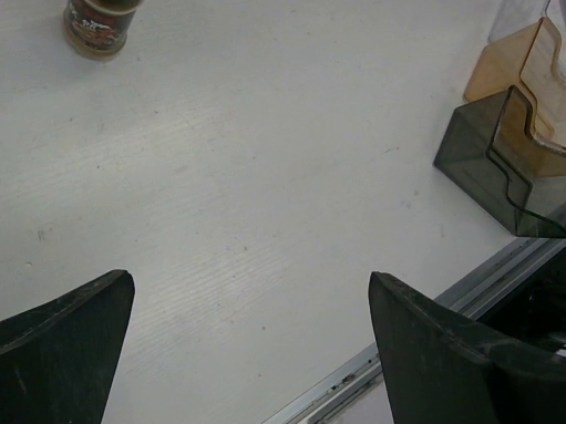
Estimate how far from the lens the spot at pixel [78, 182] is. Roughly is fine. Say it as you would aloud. two hundred eighty-three millimetres
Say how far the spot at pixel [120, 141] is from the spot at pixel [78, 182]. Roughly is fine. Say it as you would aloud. forty millimetres
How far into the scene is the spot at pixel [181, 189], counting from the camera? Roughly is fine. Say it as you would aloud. three hundred seventeen millimetres
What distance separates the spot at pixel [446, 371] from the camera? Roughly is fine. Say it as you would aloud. eighty-seven millimetres
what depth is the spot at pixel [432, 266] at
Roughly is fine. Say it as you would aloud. four hundred forty millimetres
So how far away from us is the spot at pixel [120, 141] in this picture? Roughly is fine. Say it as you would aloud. two hundred ninety-eight millimetres
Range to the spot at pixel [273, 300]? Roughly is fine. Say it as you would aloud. three hundred fifty millimetres
